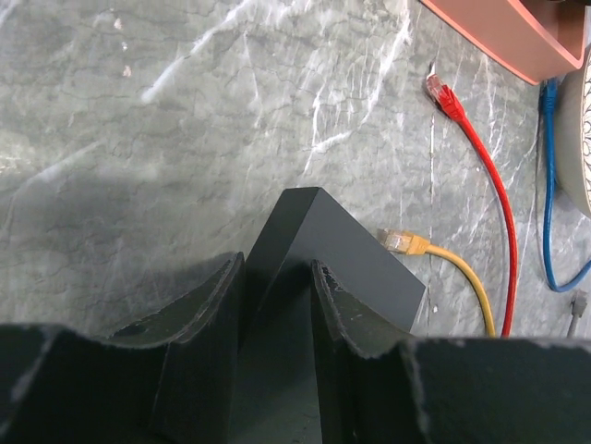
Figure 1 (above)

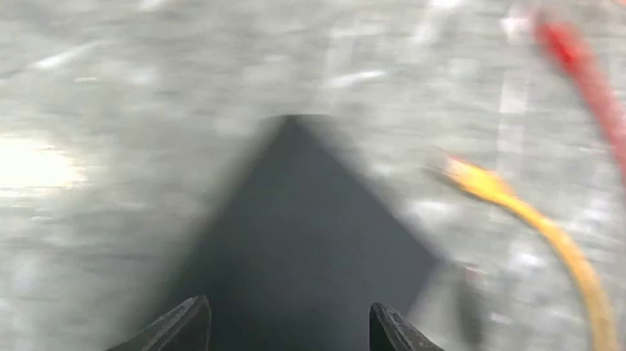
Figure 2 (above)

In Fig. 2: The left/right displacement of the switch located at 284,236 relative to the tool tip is 4 millimeters left.
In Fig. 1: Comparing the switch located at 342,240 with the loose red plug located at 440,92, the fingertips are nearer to the switch.
